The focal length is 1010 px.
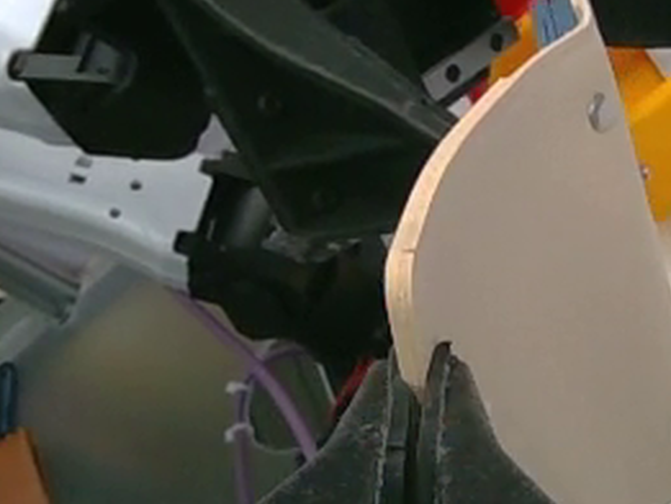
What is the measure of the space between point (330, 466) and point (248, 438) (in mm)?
581

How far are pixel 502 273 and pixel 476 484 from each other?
6.7cm

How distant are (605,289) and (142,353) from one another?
25.35 inches

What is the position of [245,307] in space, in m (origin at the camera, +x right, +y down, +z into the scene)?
(-0.048, 0.030, 0.562)

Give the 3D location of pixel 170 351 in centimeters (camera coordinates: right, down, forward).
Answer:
(-12.0, 7.4, 77.3)

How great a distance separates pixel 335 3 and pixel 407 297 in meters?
0.18

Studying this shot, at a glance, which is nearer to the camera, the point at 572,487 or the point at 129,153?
the point at 572,487

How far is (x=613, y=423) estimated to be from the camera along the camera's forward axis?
0.632ft

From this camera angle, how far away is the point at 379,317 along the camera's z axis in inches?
24.30

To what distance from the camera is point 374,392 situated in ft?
0.42

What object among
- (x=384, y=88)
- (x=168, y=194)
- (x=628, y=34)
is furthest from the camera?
(x=168, y=194)

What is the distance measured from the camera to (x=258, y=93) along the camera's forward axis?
0.27 meters

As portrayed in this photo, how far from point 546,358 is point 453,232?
4.0 cm

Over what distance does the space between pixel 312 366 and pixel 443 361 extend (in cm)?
52.8

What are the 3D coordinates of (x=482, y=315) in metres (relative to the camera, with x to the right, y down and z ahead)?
(0.022, 0.010, 0.152)

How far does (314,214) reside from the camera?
11.09 inches

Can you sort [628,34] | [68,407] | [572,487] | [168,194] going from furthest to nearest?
[68,407] > [168,194] > [628,34] > [572,487]

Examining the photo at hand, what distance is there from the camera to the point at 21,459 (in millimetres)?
800

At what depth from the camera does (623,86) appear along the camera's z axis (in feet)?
1.93

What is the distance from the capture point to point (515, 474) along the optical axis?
0.10m

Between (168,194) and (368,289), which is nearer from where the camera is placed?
(168,194)

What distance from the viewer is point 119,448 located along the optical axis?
29.87 inches

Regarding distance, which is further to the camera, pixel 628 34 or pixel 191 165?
pixel 191 165
